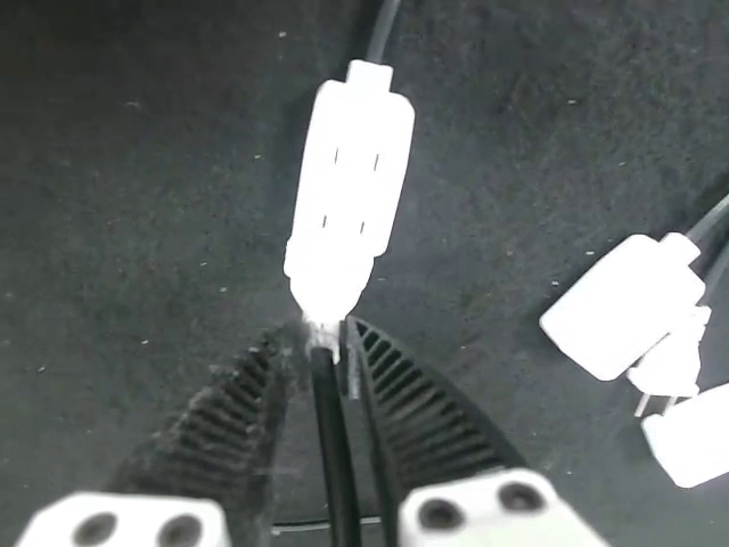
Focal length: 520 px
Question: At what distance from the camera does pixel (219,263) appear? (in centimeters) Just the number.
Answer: 18.5

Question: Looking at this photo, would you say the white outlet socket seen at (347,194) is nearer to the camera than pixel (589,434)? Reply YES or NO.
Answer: YES

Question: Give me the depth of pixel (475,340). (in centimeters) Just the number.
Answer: 20.8

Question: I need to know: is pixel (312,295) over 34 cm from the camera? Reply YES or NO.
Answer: NO

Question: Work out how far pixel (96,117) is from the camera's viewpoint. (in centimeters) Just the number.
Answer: 16.0

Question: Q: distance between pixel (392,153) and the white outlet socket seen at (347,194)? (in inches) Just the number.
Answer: 0.7

